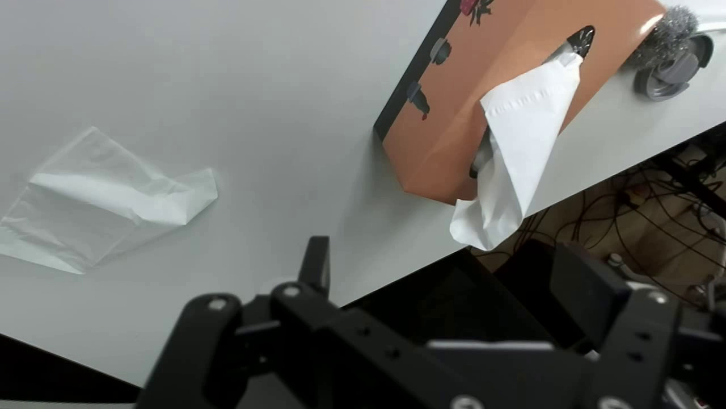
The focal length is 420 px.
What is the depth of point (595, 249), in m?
2.085
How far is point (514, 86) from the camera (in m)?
0.328
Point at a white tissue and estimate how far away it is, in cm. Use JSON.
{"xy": [527, 119], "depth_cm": 31.6}
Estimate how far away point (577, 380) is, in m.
0.086
